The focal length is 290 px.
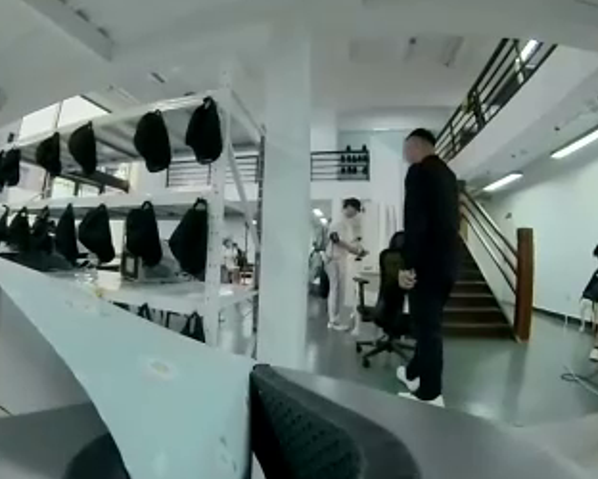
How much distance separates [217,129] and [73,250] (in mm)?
895

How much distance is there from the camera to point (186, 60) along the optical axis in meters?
1.76

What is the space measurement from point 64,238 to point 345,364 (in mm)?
2215

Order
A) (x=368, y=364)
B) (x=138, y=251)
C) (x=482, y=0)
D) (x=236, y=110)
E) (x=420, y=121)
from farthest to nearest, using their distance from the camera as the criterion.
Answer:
(x=420, y=121) → (x=368, y=364) → (x=482, y=0) → (x=236, y=110) → (x=138, y=251)

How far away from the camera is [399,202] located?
10.708 feet

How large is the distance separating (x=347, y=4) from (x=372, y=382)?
8.256ft

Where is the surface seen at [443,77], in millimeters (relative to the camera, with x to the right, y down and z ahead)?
(3221, -3441, 5551)

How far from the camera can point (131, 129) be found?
50.77 inches

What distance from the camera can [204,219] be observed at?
992mm

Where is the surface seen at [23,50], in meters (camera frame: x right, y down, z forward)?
(-2.294, -1.609, 1.521)

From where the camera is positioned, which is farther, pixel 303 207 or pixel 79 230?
pixel 303 207

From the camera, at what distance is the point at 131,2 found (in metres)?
1.39

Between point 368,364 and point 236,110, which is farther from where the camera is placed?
point 368,364

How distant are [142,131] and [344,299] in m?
3.08

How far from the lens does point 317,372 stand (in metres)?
2.19

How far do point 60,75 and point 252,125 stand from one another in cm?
217.4

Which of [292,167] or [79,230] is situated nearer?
[79,230]

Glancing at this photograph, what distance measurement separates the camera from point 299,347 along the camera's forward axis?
1.46 m

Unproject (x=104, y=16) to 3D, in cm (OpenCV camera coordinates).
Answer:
(-133.8, -159.2, 144.5)

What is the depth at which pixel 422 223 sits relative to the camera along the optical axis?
1.61 meters

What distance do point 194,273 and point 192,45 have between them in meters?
1.56

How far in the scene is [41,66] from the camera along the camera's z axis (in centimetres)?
176.8

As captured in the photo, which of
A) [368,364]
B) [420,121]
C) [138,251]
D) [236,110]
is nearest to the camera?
[138,251]
